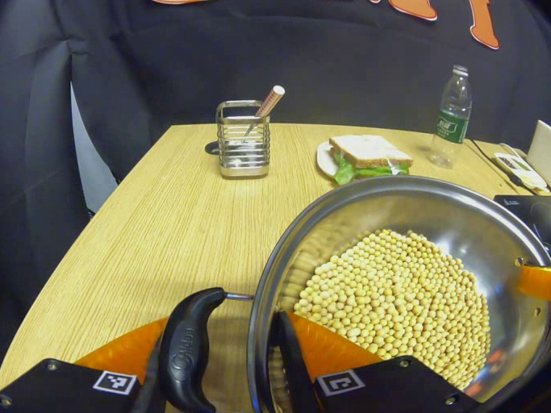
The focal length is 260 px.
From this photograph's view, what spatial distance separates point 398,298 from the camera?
6.85 inches

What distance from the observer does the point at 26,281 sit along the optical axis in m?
0.375

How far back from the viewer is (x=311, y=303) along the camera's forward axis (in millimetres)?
168

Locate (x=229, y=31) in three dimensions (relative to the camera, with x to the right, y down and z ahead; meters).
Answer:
(-0.085, -0.474, 0.476)

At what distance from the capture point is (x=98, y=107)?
513 mm

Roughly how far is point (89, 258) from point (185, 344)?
7.56 inches

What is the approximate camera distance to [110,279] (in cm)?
19.2

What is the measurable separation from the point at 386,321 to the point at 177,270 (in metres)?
0.179

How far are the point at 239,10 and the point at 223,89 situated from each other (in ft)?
0.815

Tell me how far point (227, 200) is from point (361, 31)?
58.0cm

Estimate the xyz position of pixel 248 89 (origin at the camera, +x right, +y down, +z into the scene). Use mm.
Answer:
(-59, -336, 593)

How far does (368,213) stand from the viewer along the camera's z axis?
204 mm

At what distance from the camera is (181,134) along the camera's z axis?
0.481 m

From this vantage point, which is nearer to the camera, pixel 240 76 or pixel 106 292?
pixel 106 292

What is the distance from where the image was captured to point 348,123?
64.6 cm

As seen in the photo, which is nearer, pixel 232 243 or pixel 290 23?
pixel 232 243

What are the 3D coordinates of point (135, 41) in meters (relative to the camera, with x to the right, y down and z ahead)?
(-0.341, -0.497, 0.471)

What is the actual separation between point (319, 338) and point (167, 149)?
419 mm

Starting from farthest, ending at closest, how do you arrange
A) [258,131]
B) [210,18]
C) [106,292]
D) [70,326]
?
1. [210,18]
2. [258,131]
3. [106,292]
4. [70,326]

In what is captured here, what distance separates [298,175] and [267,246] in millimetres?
152

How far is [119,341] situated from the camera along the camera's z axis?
84 millimetres

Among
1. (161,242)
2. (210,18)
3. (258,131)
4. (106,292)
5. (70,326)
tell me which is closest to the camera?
(70,326)

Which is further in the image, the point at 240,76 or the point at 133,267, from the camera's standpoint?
the point at 240,76
